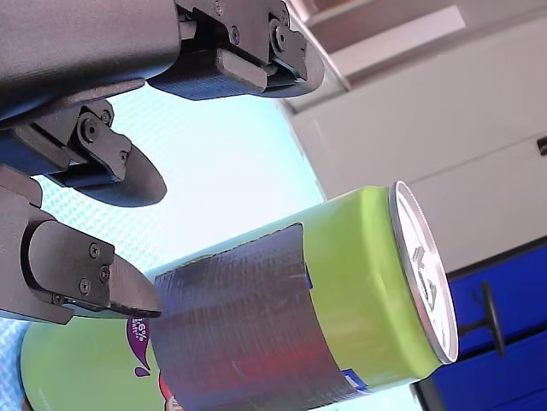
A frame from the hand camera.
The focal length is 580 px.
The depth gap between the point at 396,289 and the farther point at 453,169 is 2039 millimetres.
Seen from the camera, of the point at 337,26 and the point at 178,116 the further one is the point at 337,26.
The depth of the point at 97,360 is 164 millimetres.
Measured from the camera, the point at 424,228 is 165 millimetres away.
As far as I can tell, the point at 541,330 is 2263 millimetres from the camera.
